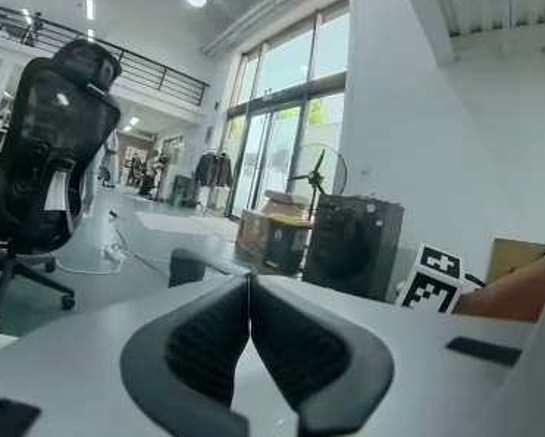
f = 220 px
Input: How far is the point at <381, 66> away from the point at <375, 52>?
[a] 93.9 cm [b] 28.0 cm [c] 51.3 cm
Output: b
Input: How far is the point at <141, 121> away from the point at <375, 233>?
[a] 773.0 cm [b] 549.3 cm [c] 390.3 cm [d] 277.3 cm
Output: a
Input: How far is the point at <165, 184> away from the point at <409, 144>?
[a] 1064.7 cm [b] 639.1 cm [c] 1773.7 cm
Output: b
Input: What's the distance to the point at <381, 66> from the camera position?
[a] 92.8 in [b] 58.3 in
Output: a
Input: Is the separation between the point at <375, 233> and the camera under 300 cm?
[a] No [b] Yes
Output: b
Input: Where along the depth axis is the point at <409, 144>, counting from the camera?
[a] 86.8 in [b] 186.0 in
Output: a
